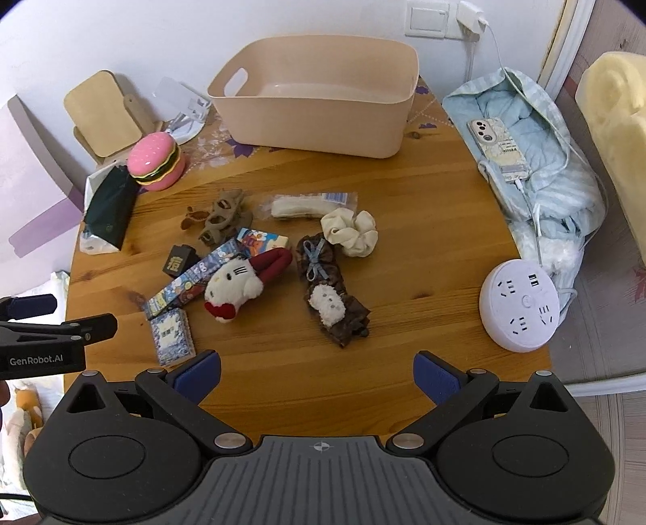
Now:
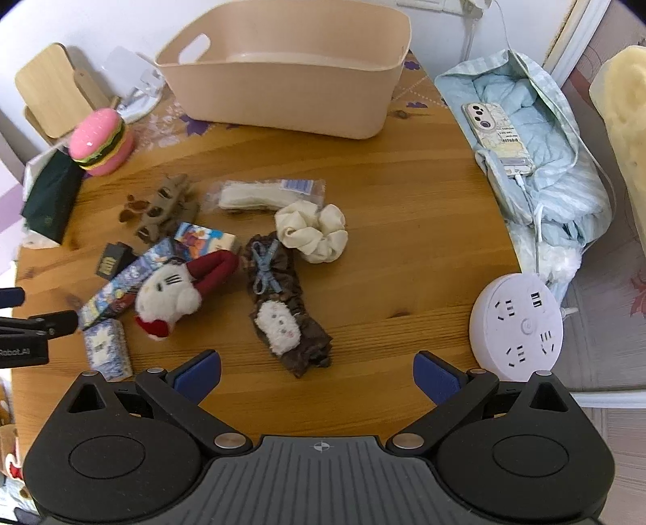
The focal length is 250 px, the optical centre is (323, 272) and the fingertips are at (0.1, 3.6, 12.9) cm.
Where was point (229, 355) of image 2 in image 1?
[284, 333]
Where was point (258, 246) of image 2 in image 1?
[308, 244]
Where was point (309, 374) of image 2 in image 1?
[352, 344]
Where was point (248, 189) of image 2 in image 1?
[296, 200]
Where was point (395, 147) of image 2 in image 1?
[411, 163]
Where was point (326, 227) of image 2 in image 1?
[361, 228]
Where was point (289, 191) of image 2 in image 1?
[329, 202]
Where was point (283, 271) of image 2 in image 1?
[328, 263]
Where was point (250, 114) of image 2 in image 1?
[290, 139]
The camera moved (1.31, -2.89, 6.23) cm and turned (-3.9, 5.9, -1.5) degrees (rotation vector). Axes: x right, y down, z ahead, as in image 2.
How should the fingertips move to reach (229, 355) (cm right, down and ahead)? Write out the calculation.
Match in image 1: (284, 333)
Lens distortion: too large to triangulate
Estimated depth ~ 21.1 cm
Right of the camera ~ -8.7 cm
Down from the camera ~ 7.7 cm
Offset = (right, down, depth) - fingertips = (-8.7, 7.7, 21.1) - (0.1, 3.6, 12.9) = (-8.8, 4.1, 8.2) cm
Is that point where the fingertips would close? no
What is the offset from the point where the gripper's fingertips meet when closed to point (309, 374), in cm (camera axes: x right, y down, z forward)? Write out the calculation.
Match in image 1: (352, 344)
Lens distortion: too large to triangulate
Estimated depth ~ 21.4 cm
Right of the camera ~ -1.3 cm
Down from the camera ~ 9.3 cm
Offset = (right, down, depth) - fingertips = (-1.3, 9.3, 21.4) - (0.1, 3.6, 12.9) = (-1.4, 5.7, 8.5) cm
Is that point where the fingertips would close? no
